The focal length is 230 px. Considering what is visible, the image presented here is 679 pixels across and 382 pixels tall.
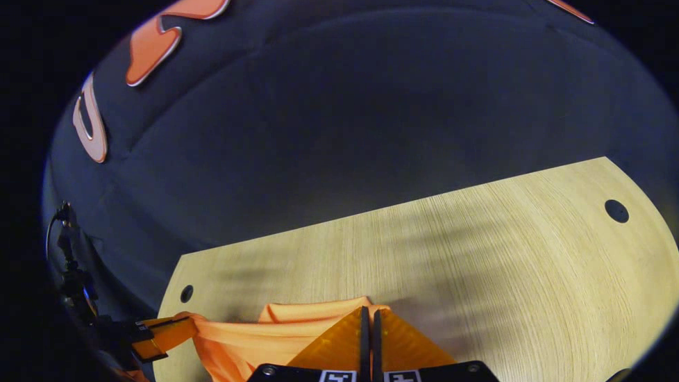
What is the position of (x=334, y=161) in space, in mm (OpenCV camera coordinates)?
(-6, -41, 271)

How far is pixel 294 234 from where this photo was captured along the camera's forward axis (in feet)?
1.248

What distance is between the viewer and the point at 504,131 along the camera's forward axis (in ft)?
0.687

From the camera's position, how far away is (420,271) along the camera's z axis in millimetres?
232

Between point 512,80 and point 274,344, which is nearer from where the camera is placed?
point 512,80

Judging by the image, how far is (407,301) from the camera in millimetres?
208

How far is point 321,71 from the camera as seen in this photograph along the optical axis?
18.6 centimetres

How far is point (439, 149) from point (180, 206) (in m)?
0.445

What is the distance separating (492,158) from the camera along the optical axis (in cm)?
24.3

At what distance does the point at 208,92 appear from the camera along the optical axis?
19.6 centimetres

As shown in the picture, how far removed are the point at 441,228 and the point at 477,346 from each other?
0.582 ft

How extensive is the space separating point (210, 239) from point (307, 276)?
0.916 ft

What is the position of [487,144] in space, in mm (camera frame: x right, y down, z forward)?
(178, -72, 228)

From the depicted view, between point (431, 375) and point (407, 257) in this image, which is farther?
point (407, 257)

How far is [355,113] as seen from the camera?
0.723 ft

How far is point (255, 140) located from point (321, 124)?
0.083 metres

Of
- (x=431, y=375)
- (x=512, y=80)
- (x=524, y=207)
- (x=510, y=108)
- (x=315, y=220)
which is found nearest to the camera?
(x=431, y=375)
